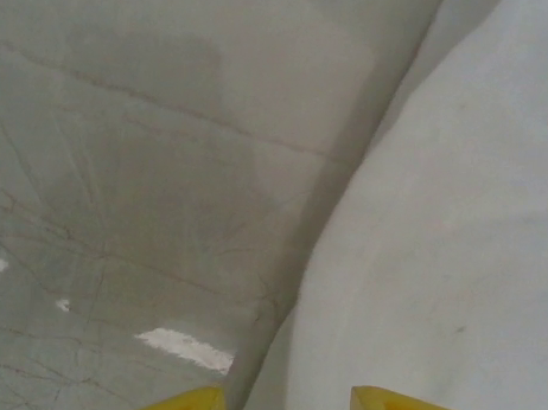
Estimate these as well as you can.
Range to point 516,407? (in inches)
5.8 inches.
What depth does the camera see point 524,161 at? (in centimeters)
12.7 centimeters.
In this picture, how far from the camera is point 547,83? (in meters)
0.123 meters.
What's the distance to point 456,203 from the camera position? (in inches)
4.9 inches.
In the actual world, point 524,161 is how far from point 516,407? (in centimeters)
8.3 centimeters.
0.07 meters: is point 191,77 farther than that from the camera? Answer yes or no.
Yes.
